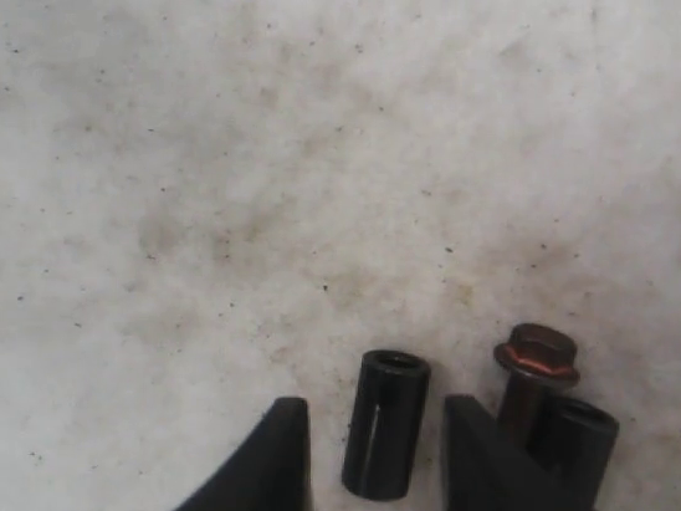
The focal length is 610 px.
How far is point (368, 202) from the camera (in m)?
0.16
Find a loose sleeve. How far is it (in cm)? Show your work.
Pixel: (387, 424)
Endpoints: (370, 498), (399, 351)
Size in the image = √((399 − 370)² + (498 − 351)²) = 150 px
Real size ≈ 3.6 cm
Distance from the camera = focal length × real size / size in the image = 610 × 3.6 / 150 = 14.6 cm
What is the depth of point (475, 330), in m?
0.16
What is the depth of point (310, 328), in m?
0.16
